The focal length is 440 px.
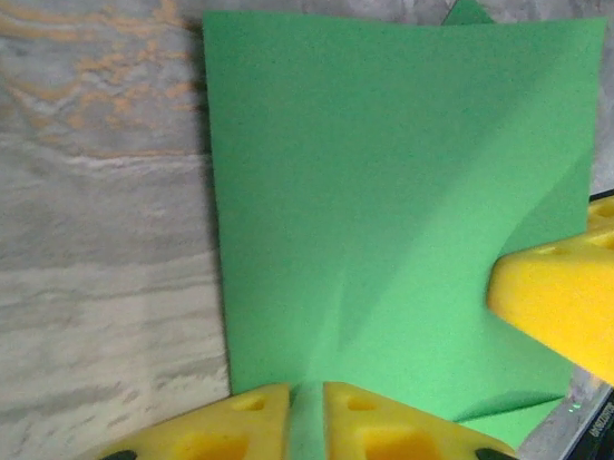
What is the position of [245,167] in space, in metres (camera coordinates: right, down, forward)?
(-0.010, -0.010, 0.073)

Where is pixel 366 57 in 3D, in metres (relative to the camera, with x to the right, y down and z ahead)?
(0.011, -0.032, 0.083)

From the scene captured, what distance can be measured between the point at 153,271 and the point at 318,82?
0.043 meters

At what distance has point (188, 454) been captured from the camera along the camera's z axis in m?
0.069

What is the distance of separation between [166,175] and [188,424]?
4.1 cm

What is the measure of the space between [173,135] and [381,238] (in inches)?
1.99

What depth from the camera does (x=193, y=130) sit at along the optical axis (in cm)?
6.8

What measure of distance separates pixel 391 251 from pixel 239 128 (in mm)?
47

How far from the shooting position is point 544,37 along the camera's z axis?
110 mm

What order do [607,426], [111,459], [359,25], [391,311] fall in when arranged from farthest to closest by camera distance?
[607,426]
[391,311]
[359,25]
[111,459]

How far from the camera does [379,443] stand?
70 millimetres

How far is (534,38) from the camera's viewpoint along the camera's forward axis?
109 millimetres

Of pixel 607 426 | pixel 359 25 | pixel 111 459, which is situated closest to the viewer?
pixel 111 459

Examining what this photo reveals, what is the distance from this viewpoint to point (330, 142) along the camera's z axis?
0.082m

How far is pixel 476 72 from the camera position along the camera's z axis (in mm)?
102

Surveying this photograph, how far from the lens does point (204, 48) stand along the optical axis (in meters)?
0.065

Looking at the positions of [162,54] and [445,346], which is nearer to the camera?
[162,54]

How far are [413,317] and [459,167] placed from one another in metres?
0.039

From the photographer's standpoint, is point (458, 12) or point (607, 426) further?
point (607, 426)

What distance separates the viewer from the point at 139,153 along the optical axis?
63 mm

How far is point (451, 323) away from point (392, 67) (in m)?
0.070

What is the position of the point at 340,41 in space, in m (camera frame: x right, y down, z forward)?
(0.006, -0.034, 0.079)

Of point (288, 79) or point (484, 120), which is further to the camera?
point (484, 120)
